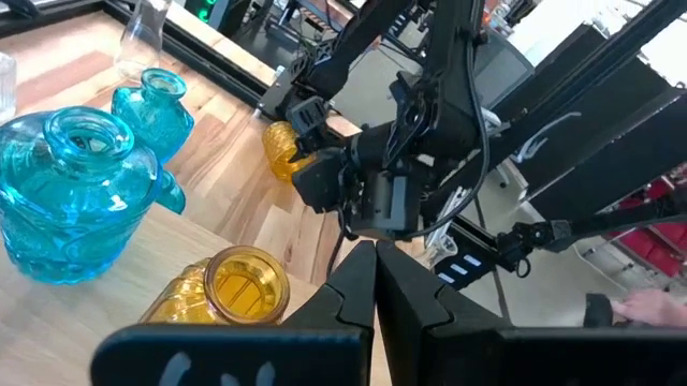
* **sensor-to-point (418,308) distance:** 6 cm
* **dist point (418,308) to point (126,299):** 21 cm
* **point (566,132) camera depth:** 355 cm
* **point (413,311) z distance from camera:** 7 cm
